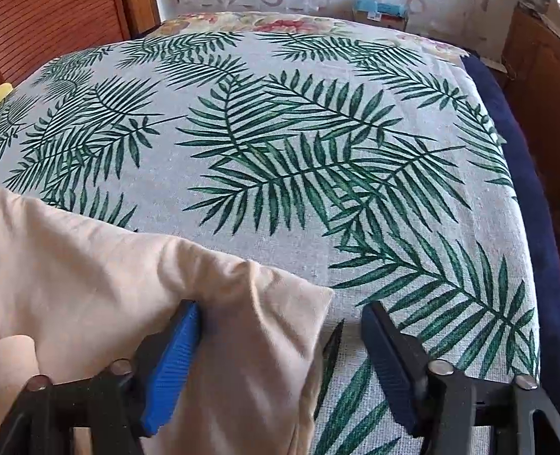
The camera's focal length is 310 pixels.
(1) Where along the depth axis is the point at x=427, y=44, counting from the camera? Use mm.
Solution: 968 mm.
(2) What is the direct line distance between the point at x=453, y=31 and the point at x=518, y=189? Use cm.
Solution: 151.5 cm.
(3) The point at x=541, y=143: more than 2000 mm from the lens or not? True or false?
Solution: False.
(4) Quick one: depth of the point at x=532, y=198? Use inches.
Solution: 18.5 in.
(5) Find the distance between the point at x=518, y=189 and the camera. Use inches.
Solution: 19.1 in.
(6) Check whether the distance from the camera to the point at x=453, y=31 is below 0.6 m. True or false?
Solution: False.
